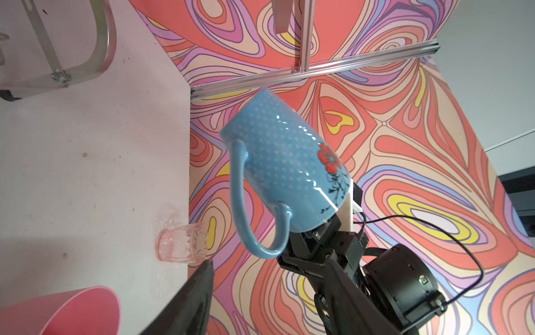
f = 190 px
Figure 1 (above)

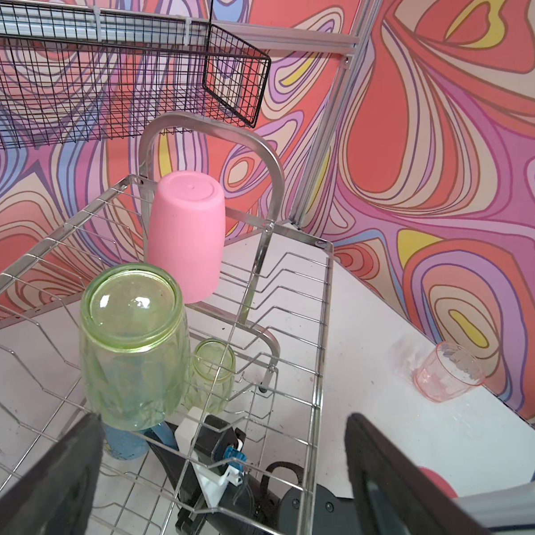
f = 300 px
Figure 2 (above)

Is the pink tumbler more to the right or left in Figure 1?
left
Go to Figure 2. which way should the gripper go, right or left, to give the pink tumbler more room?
right
